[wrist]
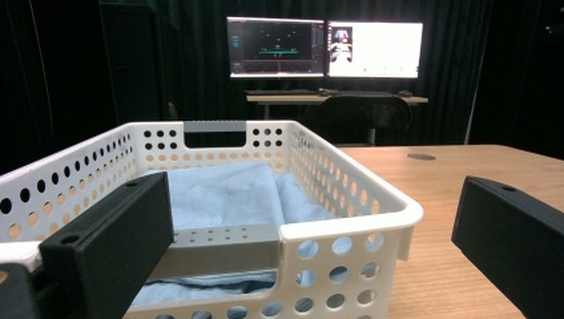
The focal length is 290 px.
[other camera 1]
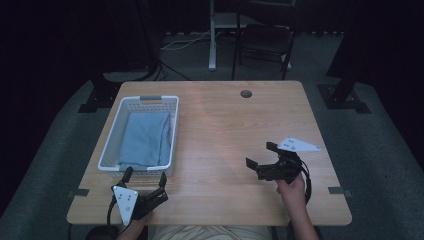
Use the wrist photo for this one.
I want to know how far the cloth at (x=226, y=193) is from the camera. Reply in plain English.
About 238 mm from the camera.

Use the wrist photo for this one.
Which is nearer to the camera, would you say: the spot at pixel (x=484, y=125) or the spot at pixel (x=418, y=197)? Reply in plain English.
Closer: the spot at pixel (x=418, y=197)

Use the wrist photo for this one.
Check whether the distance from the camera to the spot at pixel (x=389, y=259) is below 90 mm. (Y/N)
N

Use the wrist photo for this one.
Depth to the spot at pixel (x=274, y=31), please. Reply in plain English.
I'd estimate 1758 mm.

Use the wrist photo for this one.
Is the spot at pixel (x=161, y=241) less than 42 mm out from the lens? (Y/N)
N

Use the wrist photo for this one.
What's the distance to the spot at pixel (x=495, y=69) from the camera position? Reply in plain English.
The spot at pixel (x=495, y=69) sits about 2231 mm away.

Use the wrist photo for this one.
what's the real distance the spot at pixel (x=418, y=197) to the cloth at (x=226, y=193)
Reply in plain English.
Approximately 236 mm.

